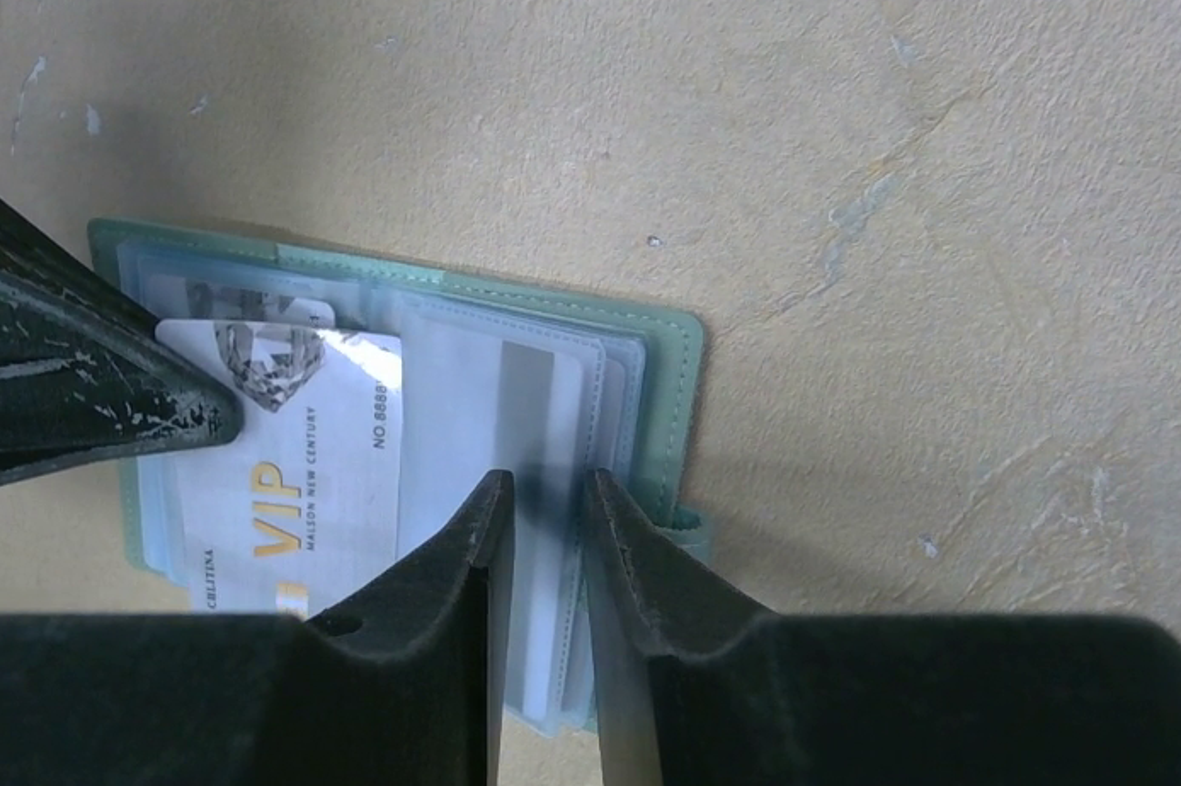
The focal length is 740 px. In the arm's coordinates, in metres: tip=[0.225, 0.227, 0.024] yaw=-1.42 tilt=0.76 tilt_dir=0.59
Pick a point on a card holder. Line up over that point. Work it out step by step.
Card holder: pixel (593, 353)
Spot straight below the gripper: (563, 471)
Error right in the picture ≈ 0.006 m
Error up in the picture ≈ 0.026 m
Picture right, in the arm's axes = (cos(yaw), sin(yaw)) = (cos(-1.42), sin(-1.42)) = (0.150, -0.989)
Picture up, in the arm's axes = (-sin(yaw), cos(yaw)) = (0.989, 0.150)
Move = error right × picture right + error up × picture up = 0.006 × (0.150, -0.989) + 0.026 × (0.989, 0.150) = (0.027, -0.002) m
New position = tip + move = (0.225, 0.227) + (0.027, -0.002) = (0.252, 0.225) m
Distance to move = √(0.027² + (-0.002)²) = 0.027 m
Lined up before the move (within 0.02 m)? 0.027 ≥ 0.02, so no
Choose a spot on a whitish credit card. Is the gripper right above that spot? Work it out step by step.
Whitish credit card: pixel (288, 494)
Spot straight below the gripper: (563, 471)
Error right in the picture ≈ -0.070 m
Error up in the picture ≈ -0.012 m
Picture right, in the arm's axes = (cos(yaw), sin(yaw)) = (cos(-1.42), sin(-1.42)) = (0.150, -0.989)
Picture up, in the arm's axes = (-sin(yaw), cos(yaw)) = (0.989, 0.150)
Move = error right × picture right + error up × picture up = -0.070 × (0.150, -0.989) + (-0.012) × (0.989, 0.150) = (-0.022, 0.067) m
New position = tip + move = (0.225, 0.227) + (-0.022, 0.067) = (0.203, 0.294) m
Distance to move = √((-0.022)² + 0.067²) = 0.071 m
Lined up (within 0.02 m)? 0.071 ≥ 0.02, so no
